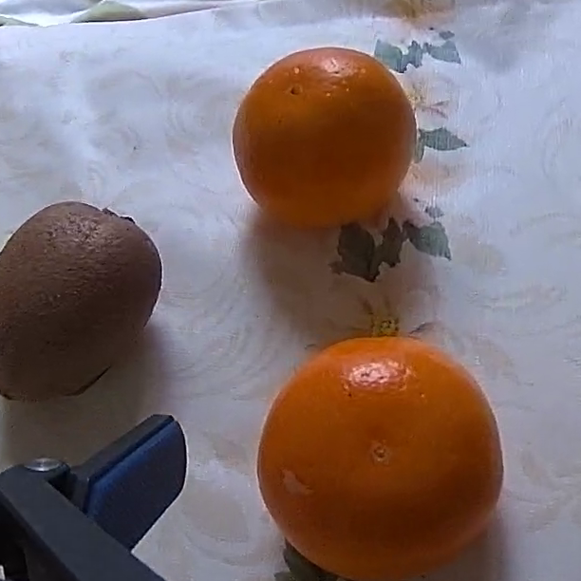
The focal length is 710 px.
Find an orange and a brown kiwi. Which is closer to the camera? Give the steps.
Orange: at (379, 463), depth ≈ 14.2 cm
Brown kiwi: at (73, 288), depth ≈ 17.4 cm
Depths: 14.2 < 17.4
Closer: orange
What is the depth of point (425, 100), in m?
0.26
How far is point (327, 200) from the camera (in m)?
0.21
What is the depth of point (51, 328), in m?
0.17
